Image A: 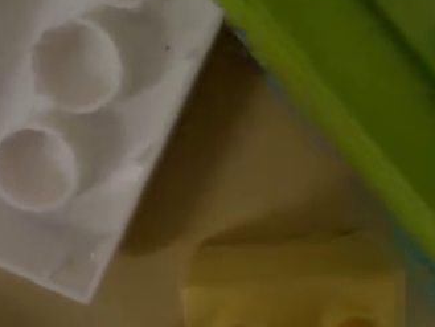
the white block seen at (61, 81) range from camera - 8 centimeters
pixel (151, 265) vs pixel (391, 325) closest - pixel (391, 325)
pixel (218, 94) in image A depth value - 9 centimeters
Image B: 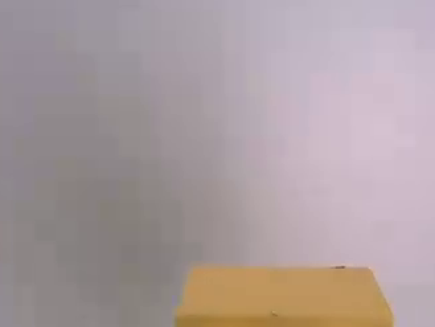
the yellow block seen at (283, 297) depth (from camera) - 8 centimeters
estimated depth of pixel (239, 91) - 19 centimeters
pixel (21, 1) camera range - 18 centimeters
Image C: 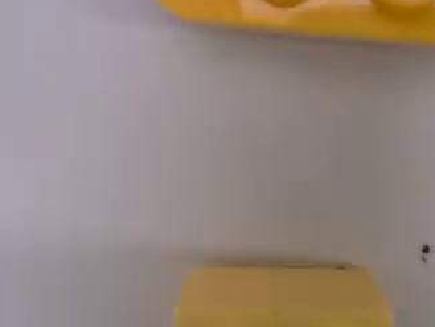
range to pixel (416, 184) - 9 centimeters
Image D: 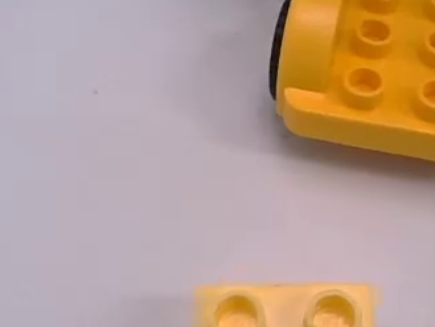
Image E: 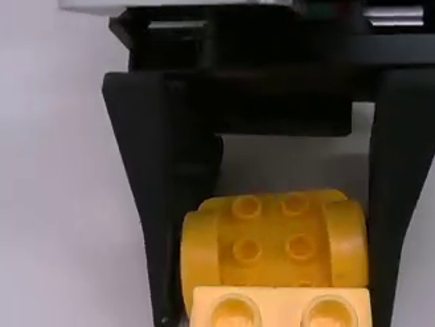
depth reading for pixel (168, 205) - 15 centimeters
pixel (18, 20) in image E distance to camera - 29 centimeters
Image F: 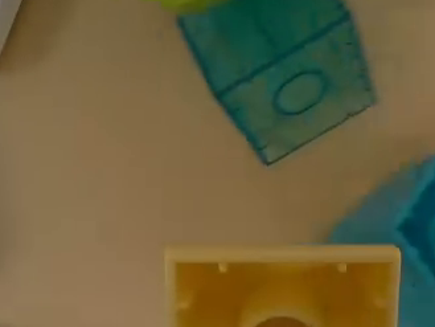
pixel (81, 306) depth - 15 centimeters
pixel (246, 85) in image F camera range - 11 centimeters
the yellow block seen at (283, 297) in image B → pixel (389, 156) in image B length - 12 centimeters
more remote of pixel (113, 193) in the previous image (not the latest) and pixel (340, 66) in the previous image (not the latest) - pixel (113, 193) in the previous image (not the latest)
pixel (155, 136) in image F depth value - 14 centimeters
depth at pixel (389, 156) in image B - 19 centimeters
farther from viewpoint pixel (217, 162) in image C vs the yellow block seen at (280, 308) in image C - pixel (217, 162) in image C
